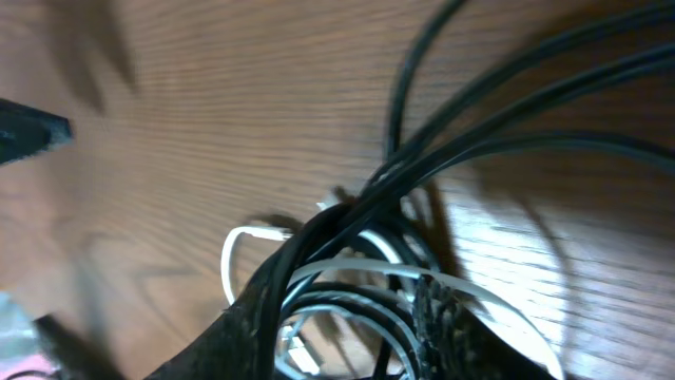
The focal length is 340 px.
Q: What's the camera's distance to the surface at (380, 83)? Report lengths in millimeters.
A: The distance from the camera to the surface at (380, 83) is 125 millimeters.
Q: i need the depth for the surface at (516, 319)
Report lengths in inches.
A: From where the picture was taken, the surface at (516, 319) is about 4.5 inches away.
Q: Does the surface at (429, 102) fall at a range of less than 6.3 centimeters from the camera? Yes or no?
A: no
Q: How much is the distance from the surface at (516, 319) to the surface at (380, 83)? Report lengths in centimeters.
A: Going straight from the surface at (516, 319) to the surface at (380, 83) covers 9.5 centimeters.
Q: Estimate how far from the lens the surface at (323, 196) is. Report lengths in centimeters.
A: The surface at (323, 196) sits 15.4 centimeters from the camera.
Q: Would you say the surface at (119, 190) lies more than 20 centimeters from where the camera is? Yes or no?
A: yes
